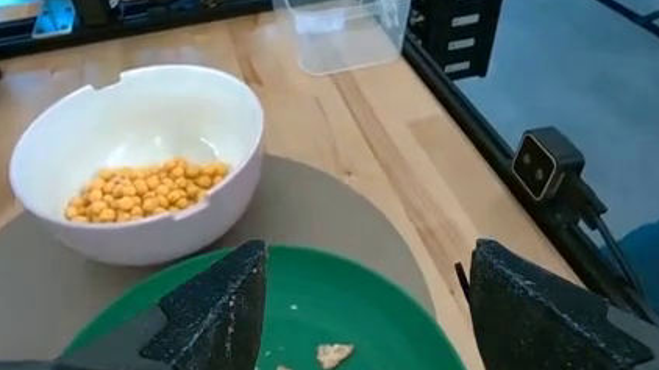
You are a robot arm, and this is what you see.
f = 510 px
the spot at (467, 238) camera depth:
40 cm.
farther target (the spot at (135, 239), the spot at (38, 5)):
The spot at (38, 5).
3D distance between the spot at (183, 174) and the spot at (135, 239):
12 cm.
the spot at (459, 278) camera range:
38 cm.
